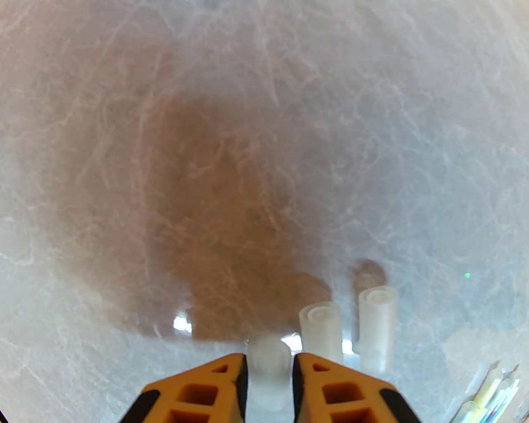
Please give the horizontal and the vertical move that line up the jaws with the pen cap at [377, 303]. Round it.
0.05 m to the right, 0.01 m up.
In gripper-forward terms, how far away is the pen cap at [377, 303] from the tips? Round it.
Approx. 0.01 m.
